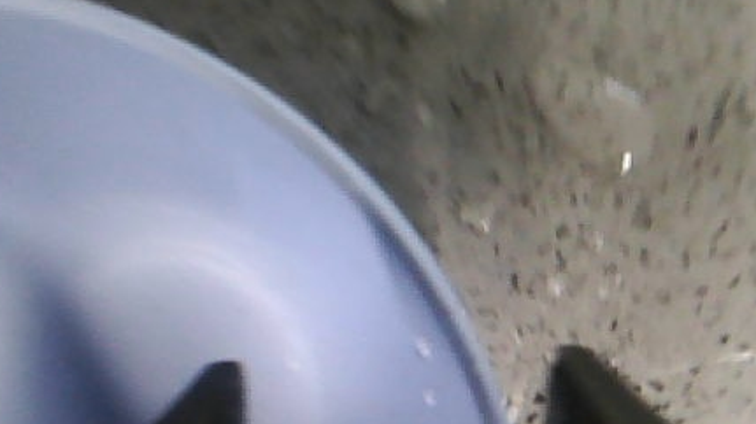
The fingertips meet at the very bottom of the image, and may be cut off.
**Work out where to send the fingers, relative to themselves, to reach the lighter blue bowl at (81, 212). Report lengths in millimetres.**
Relative to the gripper's fingertips, the lighter blue bowl at (81, 212) is positioned 63 mm to the left, 6 mm up and 59 mm forward.

